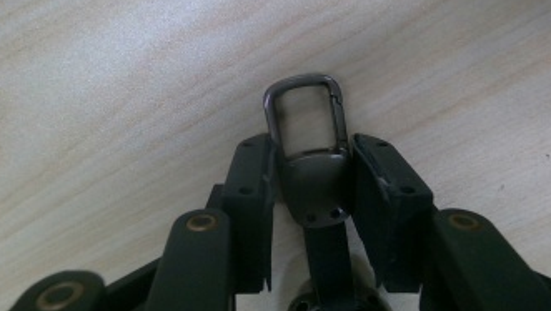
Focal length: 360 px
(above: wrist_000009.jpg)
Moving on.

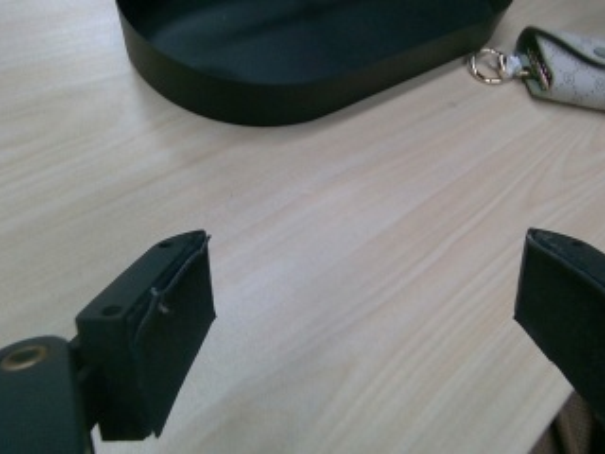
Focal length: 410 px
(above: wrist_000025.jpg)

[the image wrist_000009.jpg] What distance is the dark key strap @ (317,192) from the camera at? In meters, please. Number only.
0.090
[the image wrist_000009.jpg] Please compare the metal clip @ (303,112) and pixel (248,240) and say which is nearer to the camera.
pixel (248,240)
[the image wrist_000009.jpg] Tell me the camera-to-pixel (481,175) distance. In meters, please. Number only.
0.110
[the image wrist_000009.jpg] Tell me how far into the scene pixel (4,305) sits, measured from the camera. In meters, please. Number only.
0.126
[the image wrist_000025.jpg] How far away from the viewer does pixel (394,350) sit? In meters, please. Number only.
0.171
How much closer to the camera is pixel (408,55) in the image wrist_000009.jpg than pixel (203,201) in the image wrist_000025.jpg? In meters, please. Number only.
0.097
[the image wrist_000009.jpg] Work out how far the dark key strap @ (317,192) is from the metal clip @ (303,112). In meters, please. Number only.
0.024
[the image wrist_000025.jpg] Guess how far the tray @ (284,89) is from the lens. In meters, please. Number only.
0.206
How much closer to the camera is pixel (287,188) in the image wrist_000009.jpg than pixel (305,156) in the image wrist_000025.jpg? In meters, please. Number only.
0.129
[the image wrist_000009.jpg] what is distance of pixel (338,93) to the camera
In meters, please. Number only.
0.100
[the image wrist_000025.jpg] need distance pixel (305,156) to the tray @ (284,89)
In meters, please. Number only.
0.035
